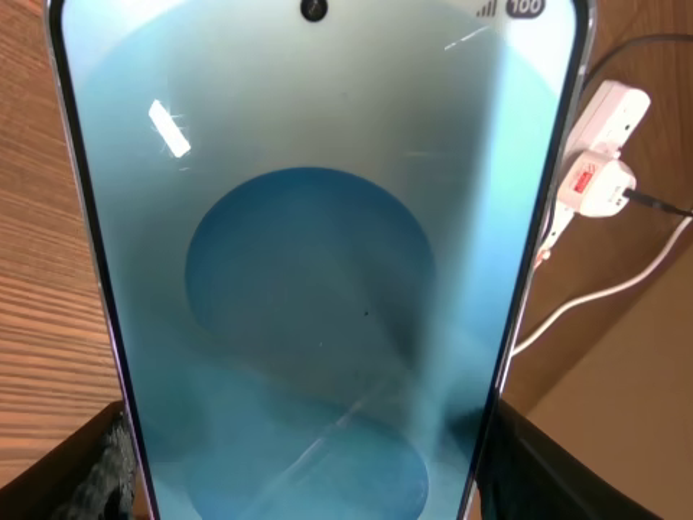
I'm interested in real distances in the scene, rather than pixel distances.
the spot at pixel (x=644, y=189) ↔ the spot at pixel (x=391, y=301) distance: 24 inches.
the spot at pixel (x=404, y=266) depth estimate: 3 inches.
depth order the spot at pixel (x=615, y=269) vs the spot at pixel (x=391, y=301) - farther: The spot at pixel (x=615, y=269).
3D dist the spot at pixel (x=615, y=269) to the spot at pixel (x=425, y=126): 27 inches.
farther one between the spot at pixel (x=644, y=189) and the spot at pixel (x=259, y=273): The spot at pixel (x=644, y=189).
